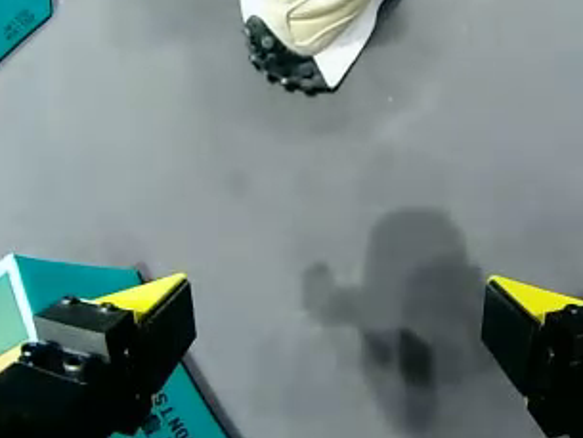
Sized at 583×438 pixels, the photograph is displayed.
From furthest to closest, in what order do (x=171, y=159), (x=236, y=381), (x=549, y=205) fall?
(x=171, y=159), (x=236, y=381), (x=549, y=205)

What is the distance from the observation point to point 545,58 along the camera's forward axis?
0.920ft

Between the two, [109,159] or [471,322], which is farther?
[109,159]

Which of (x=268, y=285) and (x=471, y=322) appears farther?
(x=268, y=285)

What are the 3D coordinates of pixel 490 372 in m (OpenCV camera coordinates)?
(0.141, 0.122, 0.264)

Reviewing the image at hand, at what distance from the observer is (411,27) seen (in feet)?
1.016

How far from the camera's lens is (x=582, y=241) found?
258 mm

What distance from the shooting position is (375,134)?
30.5 cm

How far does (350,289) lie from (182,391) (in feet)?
0.498

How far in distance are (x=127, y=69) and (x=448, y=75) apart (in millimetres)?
306

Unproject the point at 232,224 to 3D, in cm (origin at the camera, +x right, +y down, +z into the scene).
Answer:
(-4.7, 0.5, 31.9)

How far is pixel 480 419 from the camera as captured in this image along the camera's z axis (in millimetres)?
260

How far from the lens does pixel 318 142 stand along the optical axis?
1.028ft

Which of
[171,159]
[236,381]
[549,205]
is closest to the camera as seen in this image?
[549,205]

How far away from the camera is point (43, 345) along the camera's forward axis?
0.071 m

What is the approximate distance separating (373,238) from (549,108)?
183 millimetres

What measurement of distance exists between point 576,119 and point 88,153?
0.446 meters

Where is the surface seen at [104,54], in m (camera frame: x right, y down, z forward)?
(-0.208, -0.162, 0.376)

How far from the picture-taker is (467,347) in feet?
0.886

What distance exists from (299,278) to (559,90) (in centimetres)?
26.5

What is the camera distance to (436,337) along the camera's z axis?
0.907ft

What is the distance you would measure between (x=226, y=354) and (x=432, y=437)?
169 millimetres

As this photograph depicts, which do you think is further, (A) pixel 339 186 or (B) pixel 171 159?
(B) pixel 171 159
